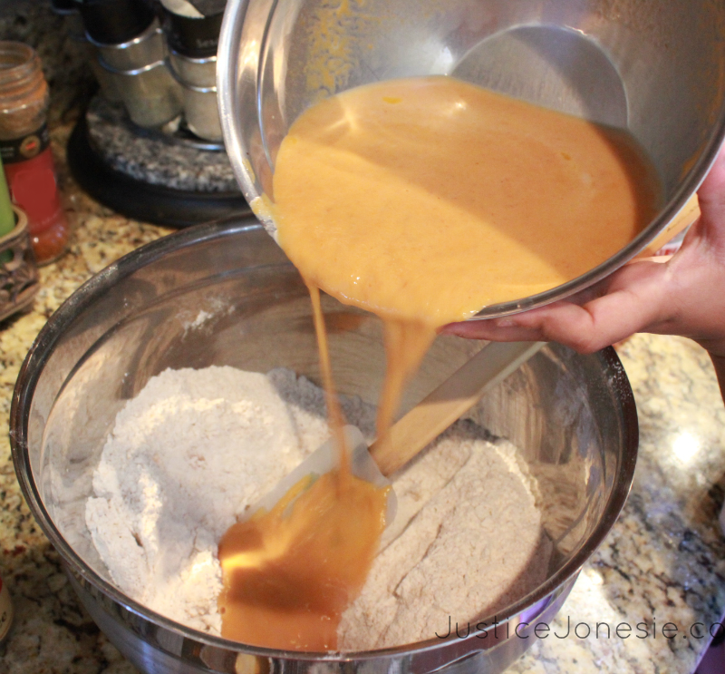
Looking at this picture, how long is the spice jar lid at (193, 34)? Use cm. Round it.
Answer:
4 cm
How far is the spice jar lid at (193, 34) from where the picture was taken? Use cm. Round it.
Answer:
69 cm
